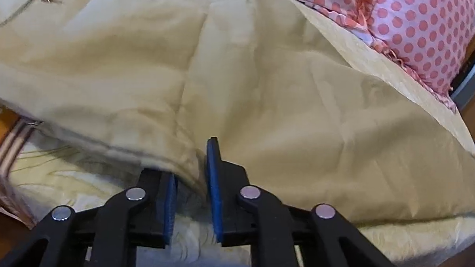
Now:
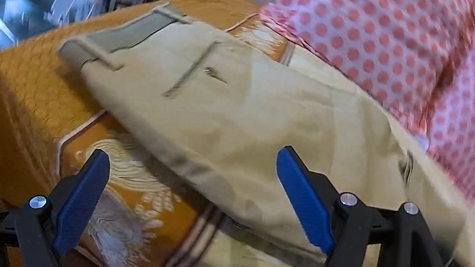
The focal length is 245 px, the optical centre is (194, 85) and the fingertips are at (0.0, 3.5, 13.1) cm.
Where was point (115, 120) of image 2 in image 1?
out of view
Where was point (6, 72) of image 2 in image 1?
out of view
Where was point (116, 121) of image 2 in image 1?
out of view
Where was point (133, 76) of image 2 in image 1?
out of view
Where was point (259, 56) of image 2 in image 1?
out of view
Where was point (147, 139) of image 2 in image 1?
out of view
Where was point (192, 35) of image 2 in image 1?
out of view
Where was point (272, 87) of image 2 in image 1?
out of view
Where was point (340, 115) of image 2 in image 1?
[218, 8]
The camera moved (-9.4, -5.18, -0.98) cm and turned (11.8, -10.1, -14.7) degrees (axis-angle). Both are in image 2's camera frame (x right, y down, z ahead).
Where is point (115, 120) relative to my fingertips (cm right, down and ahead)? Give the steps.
Match in image 1: out of view, so can't triangulate
Depth by eye: about 16.2 cm
Right of the camera: about -5.4 cm
Down from the camera: about 2.4 cm
From the fingertips = (right, down, depth) - fingertips = (-5.4, 2.4, 16.2) - (0.0, 3.5, 13.1) = (-5.4, -1.1, 3.1) cm
Is that point where the fingertips would close? no
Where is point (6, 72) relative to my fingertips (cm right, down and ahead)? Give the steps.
Match in image 1: out of view, so can't triangulate
Depth by eye: about 15.2 cm
Right of the camera: about -15.0 cm
Down from the camera: about -1.1 cm
From the fingertips = (right, down, depth) - fingertips = (-15.0, -1.1, 15.2) - (0.0, 3.5, 13.1) = (-15.0, -4.6, 2.1) cm
Is that point where the fingertips would close? no
